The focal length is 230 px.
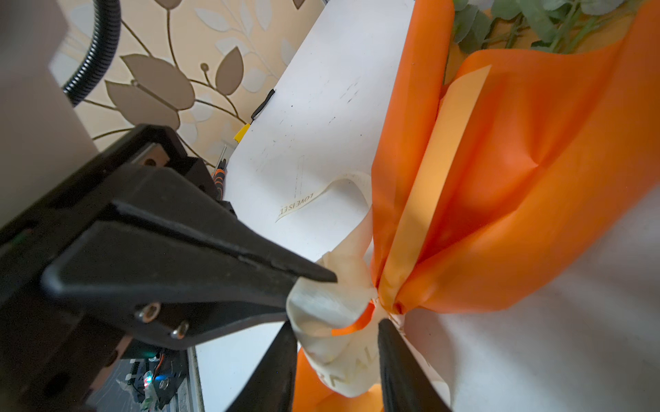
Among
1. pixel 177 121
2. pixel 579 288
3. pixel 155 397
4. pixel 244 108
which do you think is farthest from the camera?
pixel 244 108

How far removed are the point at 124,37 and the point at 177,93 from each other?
11.7cm

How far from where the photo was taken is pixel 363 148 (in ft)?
0.96

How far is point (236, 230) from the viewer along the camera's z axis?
98 mm

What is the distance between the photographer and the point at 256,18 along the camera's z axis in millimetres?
574

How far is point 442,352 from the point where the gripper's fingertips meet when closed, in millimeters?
115

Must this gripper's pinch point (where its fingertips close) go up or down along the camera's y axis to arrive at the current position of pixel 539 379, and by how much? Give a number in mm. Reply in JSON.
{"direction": "down", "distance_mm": 46}

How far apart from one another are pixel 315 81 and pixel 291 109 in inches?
2.78

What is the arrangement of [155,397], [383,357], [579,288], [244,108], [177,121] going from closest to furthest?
[383,357] < [579,288] < [155,397] < [177,121] < [244,108]

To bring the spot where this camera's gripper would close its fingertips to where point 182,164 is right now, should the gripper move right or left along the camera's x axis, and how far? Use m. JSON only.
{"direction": "left", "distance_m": 0.088}

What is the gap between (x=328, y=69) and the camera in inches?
17.40

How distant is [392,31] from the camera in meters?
0.36

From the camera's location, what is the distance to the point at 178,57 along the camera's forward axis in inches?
20.39

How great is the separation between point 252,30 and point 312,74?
247 mm

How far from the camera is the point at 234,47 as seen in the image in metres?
0.57

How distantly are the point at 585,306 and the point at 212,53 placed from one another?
71.8 cm

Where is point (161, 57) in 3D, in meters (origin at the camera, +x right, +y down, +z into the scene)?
(-0.383, -0.293, 0.502)

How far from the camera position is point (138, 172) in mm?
98

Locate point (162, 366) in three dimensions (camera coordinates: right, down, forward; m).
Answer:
(-0.273, 0.243, 0.360)

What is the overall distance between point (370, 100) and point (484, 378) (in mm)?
300

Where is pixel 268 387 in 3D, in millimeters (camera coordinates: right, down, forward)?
(-18, 46, 61)

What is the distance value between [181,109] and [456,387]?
68.6 cm

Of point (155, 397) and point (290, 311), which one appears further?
point (155, 397)

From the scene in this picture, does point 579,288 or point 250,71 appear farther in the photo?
point 250,71

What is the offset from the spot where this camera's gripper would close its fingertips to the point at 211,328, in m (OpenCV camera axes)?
(-0.056, 0.004, 0.010)

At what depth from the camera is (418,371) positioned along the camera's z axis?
0.07m

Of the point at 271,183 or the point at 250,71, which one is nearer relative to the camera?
the point at 271,183
